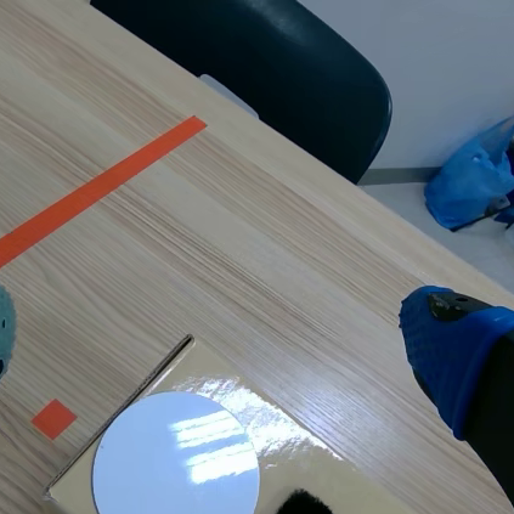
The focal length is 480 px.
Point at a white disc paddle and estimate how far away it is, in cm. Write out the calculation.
Position in the image: (175, 464)
Opposite edges: (93, 481), (254, 508)
Size in pixels = √((254 − 93)² + (508 − 481)²) = 163 px
True size ≈ 6.6 cm
Depth = focal length × true size ÷ size in pixels = 480 × 6.6 ÷ 163 = 19.4 cm
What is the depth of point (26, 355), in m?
0.31
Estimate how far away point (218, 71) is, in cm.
61.7
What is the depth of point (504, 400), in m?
0.08
